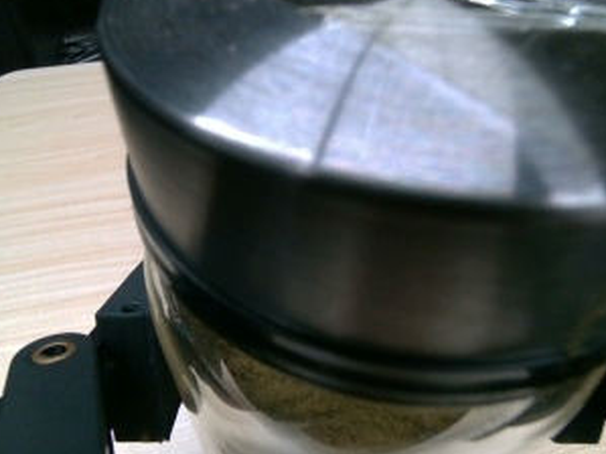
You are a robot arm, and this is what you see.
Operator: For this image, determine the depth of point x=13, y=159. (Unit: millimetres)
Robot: Approximately 299mm.
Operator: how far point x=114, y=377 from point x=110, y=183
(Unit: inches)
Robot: Approximately 9.2in.
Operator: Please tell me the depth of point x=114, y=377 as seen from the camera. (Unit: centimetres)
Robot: Approximately 7.5cm.
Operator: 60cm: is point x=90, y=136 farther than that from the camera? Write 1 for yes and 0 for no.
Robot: 0
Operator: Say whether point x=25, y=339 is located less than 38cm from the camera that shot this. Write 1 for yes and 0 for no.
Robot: 1
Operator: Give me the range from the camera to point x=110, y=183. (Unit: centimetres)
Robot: Approximately 28.1cm.
